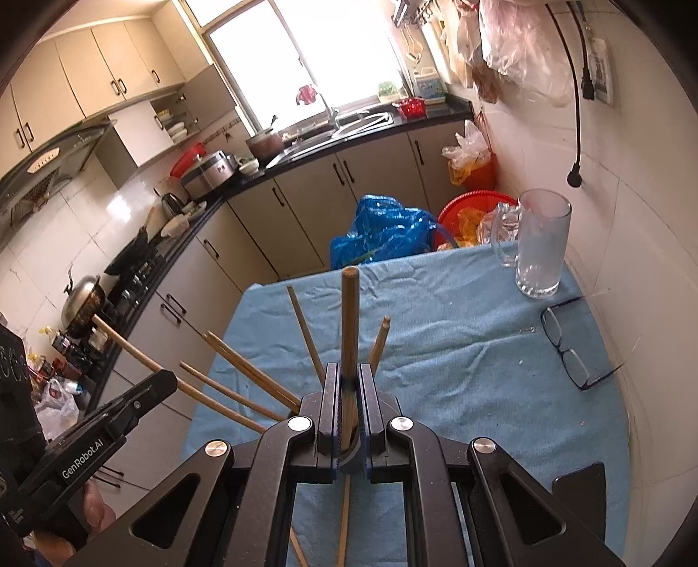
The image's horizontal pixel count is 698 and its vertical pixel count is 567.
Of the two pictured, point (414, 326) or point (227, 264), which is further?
point (227, 264)

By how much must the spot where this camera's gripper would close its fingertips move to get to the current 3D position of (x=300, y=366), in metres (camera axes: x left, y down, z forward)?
(0.073, 0.071, 0.300)

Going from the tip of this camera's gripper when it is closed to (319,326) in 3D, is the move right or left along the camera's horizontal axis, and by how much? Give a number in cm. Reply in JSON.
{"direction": "left", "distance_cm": 4.4}

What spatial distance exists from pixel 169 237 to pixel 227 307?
0.53m

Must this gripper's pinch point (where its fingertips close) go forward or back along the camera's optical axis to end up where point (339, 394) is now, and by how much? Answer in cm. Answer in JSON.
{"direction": "back", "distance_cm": 3.1}

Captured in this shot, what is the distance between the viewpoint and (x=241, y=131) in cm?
152.4

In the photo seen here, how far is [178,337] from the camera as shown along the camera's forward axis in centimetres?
100.9

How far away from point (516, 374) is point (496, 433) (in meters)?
0.08

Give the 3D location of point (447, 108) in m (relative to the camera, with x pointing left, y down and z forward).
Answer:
(-0.518, -0.971, 1.017)

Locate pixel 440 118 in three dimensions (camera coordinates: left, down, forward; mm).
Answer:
(-438, -829, 953)

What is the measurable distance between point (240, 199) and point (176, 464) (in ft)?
4.65

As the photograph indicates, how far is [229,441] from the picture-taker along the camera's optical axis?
1.216 feet

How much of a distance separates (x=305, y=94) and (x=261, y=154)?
1.619ft

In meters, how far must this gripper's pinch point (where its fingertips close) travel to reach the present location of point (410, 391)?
0.24

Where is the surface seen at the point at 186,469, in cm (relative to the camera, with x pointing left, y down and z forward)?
(4.4, 4.6, 5.3)

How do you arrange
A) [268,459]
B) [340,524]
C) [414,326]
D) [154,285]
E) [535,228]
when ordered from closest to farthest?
[268,459] < [340,524] < [535,228] < [414,326] < [154,285]

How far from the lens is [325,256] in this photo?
1.68m

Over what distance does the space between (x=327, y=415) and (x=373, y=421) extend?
0.01 meters

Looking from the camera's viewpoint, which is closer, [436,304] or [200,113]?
[436,304]

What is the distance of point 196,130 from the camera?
147.4 cm

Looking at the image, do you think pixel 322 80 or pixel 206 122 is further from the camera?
pixel 206 122

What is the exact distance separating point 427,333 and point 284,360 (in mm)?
243

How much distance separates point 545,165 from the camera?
1.592ft

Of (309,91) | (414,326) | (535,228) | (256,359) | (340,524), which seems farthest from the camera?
(309,91)

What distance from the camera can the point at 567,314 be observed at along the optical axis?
295 mm

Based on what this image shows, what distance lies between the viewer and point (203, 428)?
0.40 metres

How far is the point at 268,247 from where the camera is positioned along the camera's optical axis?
1.67 metres
